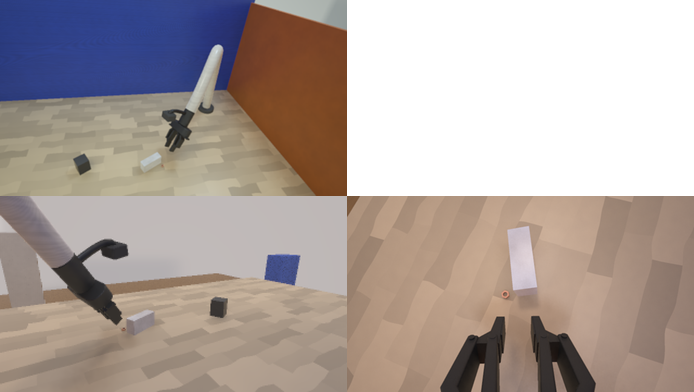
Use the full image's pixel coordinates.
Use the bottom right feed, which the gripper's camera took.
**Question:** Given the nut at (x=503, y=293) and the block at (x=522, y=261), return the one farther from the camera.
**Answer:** nut

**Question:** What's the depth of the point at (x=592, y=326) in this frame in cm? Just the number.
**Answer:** 17.7

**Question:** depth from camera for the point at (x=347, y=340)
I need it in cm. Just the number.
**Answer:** 21.7

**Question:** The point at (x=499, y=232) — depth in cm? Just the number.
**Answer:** 22.0

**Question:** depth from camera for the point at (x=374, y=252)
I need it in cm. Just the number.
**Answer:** 24.4

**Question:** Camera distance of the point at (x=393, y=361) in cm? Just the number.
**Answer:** 20.0

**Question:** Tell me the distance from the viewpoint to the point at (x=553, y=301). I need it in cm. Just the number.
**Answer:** 18.9

